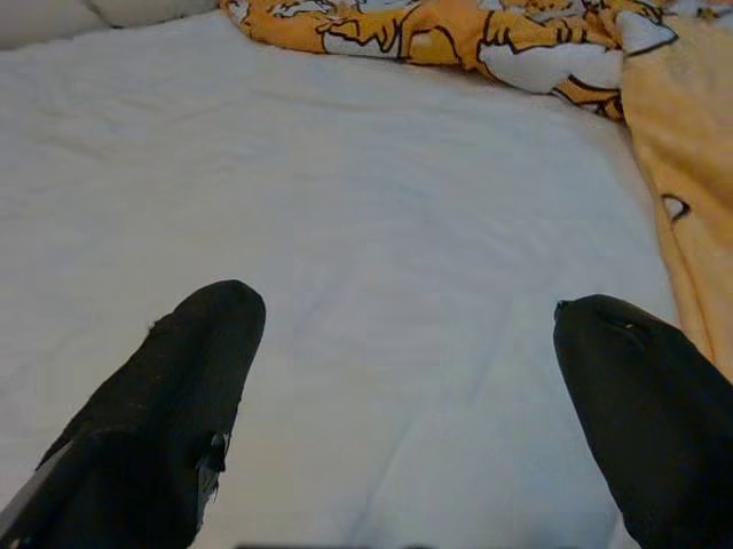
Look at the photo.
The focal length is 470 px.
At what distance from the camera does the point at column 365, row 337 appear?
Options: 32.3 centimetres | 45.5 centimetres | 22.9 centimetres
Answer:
32.3 centimetres
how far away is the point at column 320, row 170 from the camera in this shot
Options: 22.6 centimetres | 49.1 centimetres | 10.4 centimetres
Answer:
49.1 centimetres
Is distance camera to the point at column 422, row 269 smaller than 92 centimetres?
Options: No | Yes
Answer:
Yes
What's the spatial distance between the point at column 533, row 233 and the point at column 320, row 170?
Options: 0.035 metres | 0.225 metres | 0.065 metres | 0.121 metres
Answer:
0.225 metres
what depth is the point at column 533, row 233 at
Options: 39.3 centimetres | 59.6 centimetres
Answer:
39.3 centimetres
